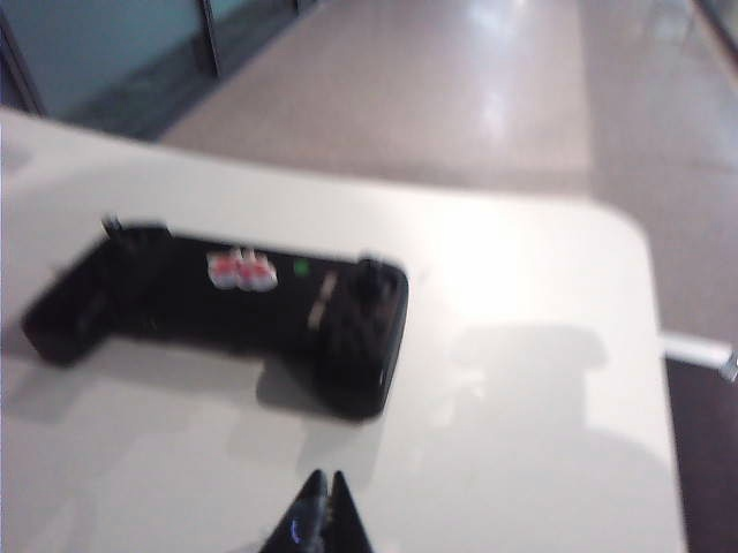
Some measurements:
(1) Could you estimate how far the spot at 680,106 is from the camera? No need to be exact.
Solution: Around 215 cm.
(2) Could you estimate how far the remote control at 231,302 is from the camera? No need to be exact.
Solution: Around 33 cm.
(3) Could you estimate how far the tabletop at 518,460 is from the camera? No need to be exact.
Solution: Around 28 cm.
